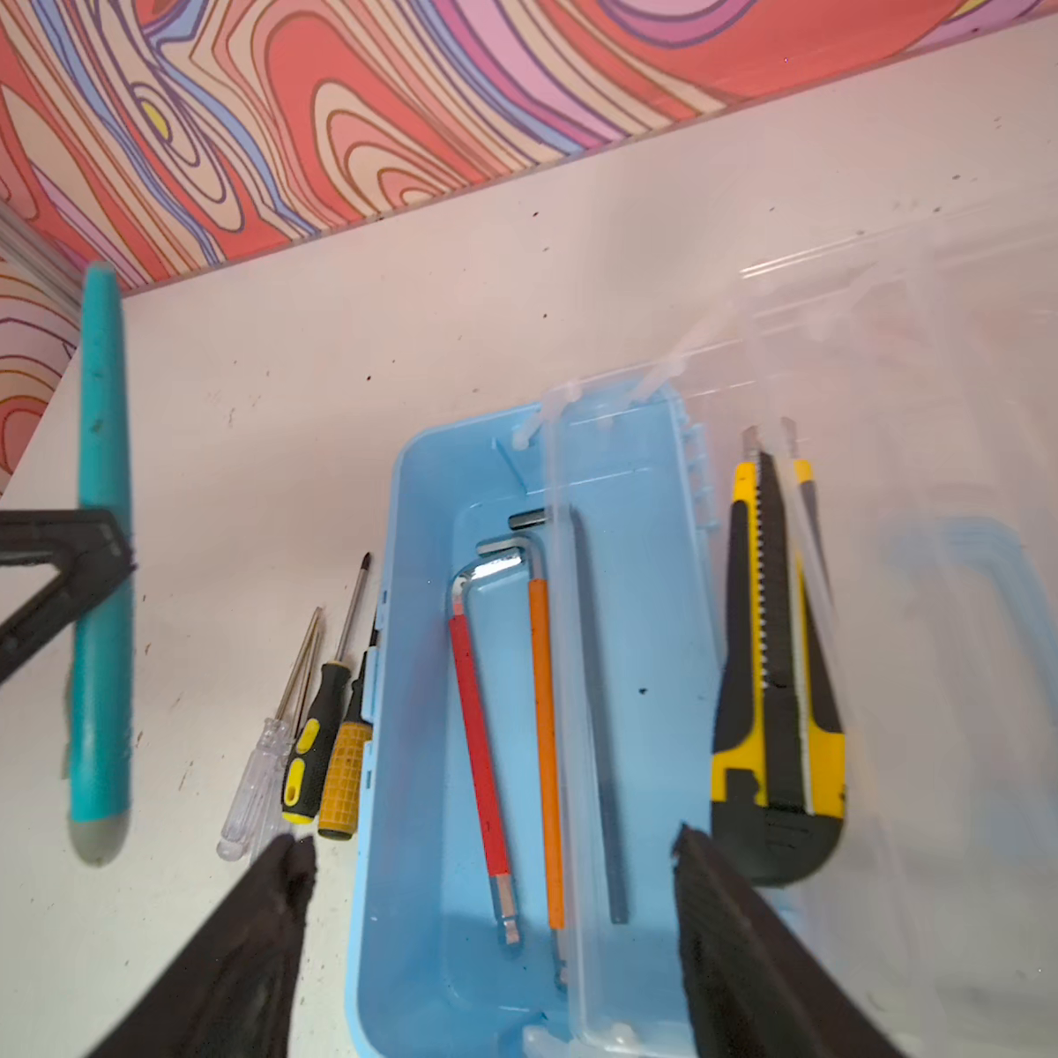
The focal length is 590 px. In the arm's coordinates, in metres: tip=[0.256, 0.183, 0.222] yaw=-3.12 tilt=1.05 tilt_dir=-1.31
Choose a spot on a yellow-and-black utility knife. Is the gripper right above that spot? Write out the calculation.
Yellow-and-black utility knife: pixel (778, 659)
Going straight down, the gripper lands at: (655, 887)
Error right in the image ≈ 0.062 m
Error up in the image ≈ 0.061 m
Image right, in the arm's axes = (cos(yaw), sin(yaw)) = (cos(-3.12), sin(-3.12)) = (-1.000, -0.022)
Image up, in the arm's axes = (-sin(yaw), cos(yaw)) = (0.022, -1.000)
Move = error right × image right + error up × image up = 0.062 × (-1.000, -0.022) + 0.061 × (0.022, -1.000) = (-0.061, -0.062) m
Goal = tip + move = (0.256, 0.183) + (-0.061, -0.062) = (0.195, 0.121) m
Length of the move = √((-0.061)² + (-0.062)²) = 0.087 m
Lined up (within 0.02 m)? 0.087 ≥ 0.02, so no
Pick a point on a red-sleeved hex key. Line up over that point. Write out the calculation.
Red-sleeved hex key: pixel (481, 733)
Going straight down, the gripper lands at: (655, 887)
Error right in the image ≈ -0.080 m
Error up in the image ≈ 0.069 m
Image right, in the arm's axes = (cos(yaw), sin(yaw)) = (cos(-3.12), sin(-3.12)) = (-1.000, -0.022)
Image up, in the arm's axes = (-sin(yaw), cos(yaw)) = (0.022, -1.000)
Move = error right × image right + error up × image up = -0.080 × (-1.000, -0.022) + 0.069 × (0.022, -1.000) = (0.082, -0.067) m
Goal = tip + move = (0.256, 0.183) + (0.082, -0.067) = (0.338, 0.116) m
Length of the move = √(0.082² + (-0.067)²) = 0.106 m
Lined up to begin with (within 0.02 m)? 0.106 ≥ 0.02, so no
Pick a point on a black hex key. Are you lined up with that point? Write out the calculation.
Black hex key: pixel (600, 733)
Going straight down, the gripper lands at: (655, 887)
Error right in the image ≈ -0.018 m
Error up in the image ≈ 0.063 m
Image right, in the arm's axes = (cos(yaw), sin(yaw)) = (cos(-3.12), sin(-3.12)) = (-1.000, -0.022)
Image up, in the arm's axes = (-sin(yaw), cos(yaw)) = (0.022, -1.000)
Move = error right × image right + error up × image up = -0.018 × (-1.000, -0.022) + 0.063 × (0.022, -1.000) = (0.019, -0.063) m
Goal = tip + move = (0.256, 0.183) + (0.019, -0.063) = (0.275, 0.120) m
Length of the move = √(0.019² + (-0.063)²) = 0.066 m
Lined up (within 0.02 m)? 0.066 ≥ 0.02, so no
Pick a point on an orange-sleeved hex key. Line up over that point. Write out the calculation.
Orange-sleeved hex key: pixel (547, 733)
Going straight down, the gripper lands at: (655, 887)
Error right in the image ≈ -0.043 m
Error up in the image ≈ 0.065 m
Image right, in the arm's axes = (cos(yaw), sin(yaw)) = (cos(-3.12), sin(-3.12)) = (-1.000, -0.022)
Image up, in the arm's axes = (-sin(yaw), cos(yaw)) = (0.022, -1.000)
Move = error right × image right + error up × image up = -0.043 × (-1.000, -0.022) + 0.065 × (0.022, -1.000) = (0.044, -0.064) m
Goal = tip + move = (0.256, 0.183) + (0.044, -0.064) = (0.300, 0.119) m
Length of the move = √(0.044² + (-0.064)²) = 0.078 m
Lined up to begin with (within 0.02 m)? 0.078 ≥ 0.02, so no
